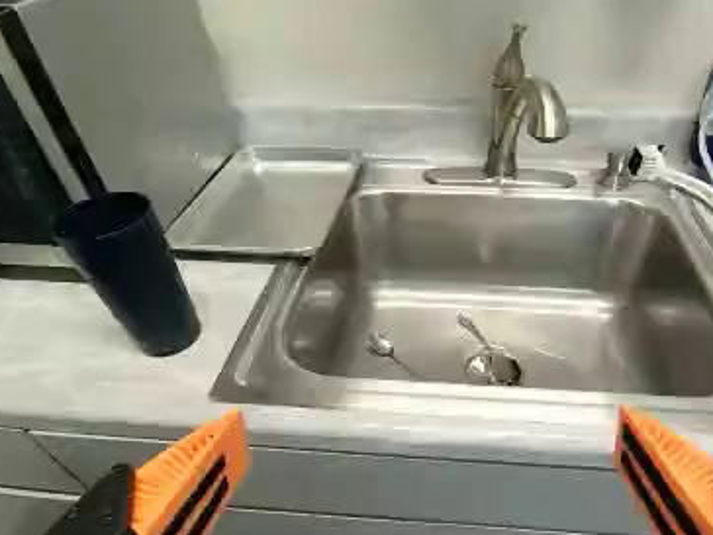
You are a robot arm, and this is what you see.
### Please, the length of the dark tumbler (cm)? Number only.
17.1

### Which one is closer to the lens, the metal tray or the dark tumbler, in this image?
dark tumbler

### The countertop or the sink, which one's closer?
countertop

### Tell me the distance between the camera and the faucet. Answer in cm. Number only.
65.9

